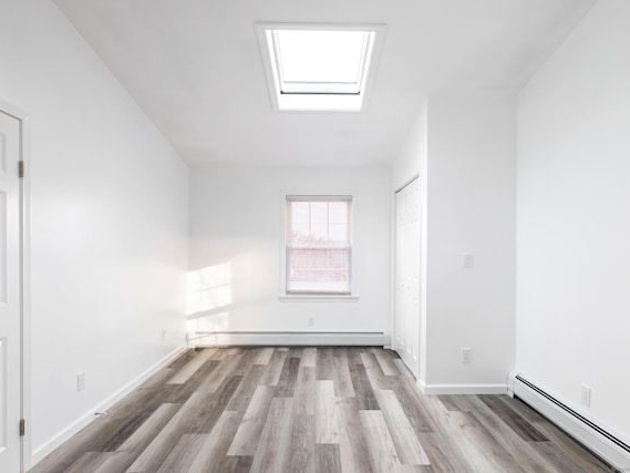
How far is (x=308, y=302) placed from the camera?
5.29 meters

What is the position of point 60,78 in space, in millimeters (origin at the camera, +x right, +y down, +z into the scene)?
(-1687, -1049, 2690)

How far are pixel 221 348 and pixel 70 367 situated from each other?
99.8 inches

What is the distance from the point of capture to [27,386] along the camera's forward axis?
7.67 feet

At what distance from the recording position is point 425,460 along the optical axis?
241 cm

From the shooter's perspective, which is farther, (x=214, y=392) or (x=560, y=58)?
(x=214, y=392)

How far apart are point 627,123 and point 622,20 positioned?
0.63 m

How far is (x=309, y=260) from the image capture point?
5.39m

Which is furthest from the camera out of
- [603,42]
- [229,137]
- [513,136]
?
[229,137]

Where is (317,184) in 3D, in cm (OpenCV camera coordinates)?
(3, -68, 532)

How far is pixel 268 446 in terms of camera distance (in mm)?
2577

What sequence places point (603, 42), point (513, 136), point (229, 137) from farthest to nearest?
1. point (229, 137)
2. point (513, 136)
3. point (603, 42)

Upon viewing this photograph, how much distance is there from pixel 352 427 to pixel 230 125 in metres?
3.13

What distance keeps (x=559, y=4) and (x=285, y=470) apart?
11.0 ft

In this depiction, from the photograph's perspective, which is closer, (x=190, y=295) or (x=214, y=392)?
(x=214, y=392)

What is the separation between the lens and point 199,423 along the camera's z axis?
294cm

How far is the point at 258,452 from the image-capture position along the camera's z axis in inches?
98.8

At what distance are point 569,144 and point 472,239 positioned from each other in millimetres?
1060

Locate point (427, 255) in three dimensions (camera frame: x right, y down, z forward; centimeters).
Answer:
(99, 17, 357)

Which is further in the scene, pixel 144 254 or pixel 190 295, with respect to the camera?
pixel 190 295

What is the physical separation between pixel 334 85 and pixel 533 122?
1804 mm

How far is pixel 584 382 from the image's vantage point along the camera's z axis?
2.70 metres

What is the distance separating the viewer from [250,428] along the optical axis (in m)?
2.86
